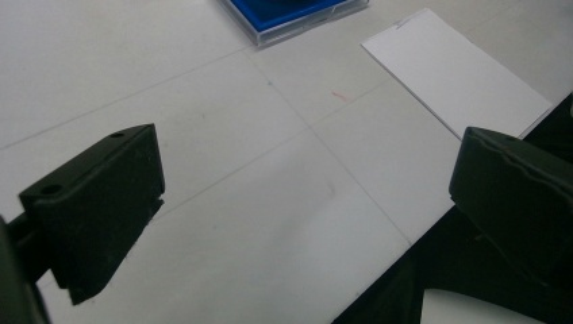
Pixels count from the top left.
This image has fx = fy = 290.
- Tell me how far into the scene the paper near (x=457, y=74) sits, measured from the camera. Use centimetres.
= 27
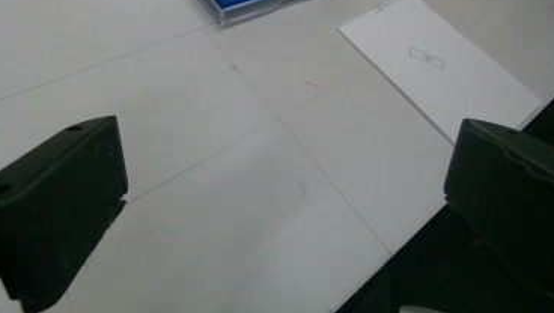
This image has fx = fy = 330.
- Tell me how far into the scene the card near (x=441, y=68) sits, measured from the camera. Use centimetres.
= 27
